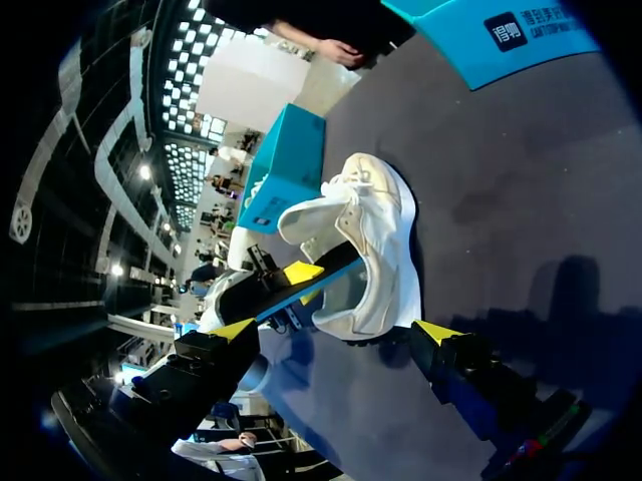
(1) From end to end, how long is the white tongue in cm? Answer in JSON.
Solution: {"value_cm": 7.8}
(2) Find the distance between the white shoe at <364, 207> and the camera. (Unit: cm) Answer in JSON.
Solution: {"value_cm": 23.8}
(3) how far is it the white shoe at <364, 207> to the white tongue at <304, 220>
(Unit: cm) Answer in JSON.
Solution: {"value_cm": 7.0}
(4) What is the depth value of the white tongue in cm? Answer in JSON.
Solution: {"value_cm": 22.4}
